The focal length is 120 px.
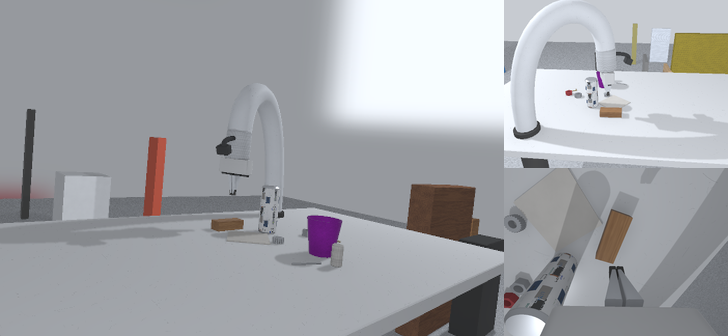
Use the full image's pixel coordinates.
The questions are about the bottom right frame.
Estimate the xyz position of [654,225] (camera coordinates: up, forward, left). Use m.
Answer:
(0.050, 0.223, -0.072)

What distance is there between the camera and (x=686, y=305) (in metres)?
1.275

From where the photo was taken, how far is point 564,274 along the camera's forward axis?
17.7cm

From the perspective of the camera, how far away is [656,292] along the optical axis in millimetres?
299

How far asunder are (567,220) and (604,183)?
9.0cm

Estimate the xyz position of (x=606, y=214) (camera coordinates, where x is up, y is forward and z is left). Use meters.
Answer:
(0.068, 0.204, 0.017)

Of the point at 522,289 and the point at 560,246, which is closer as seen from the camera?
the point at 560,246

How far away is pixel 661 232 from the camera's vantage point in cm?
23.0

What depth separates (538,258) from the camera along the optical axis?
229 millimetres

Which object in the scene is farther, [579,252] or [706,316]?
[706,316]

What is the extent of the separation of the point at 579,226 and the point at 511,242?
0.140 m

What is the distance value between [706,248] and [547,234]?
0.320 metres

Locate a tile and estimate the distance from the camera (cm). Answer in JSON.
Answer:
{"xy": [558, 209], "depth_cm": 18.8}

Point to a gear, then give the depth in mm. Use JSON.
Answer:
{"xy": [511, 224], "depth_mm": 188}

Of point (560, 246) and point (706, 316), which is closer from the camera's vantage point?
point (560, 246)

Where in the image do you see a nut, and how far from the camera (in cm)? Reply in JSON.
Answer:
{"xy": [519, 288], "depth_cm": 24.8}

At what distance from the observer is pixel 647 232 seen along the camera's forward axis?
0.227m

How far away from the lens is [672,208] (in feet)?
0.695

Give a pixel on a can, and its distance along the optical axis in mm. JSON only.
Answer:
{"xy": [541, 298], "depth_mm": 127}

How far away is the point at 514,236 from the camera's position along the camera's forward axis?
0.203 m

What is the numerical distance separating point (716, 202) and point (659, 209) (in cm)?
9.9

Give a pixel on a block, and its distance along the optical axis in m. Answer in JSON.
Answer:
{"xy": [613, 236], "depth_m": 0.196}
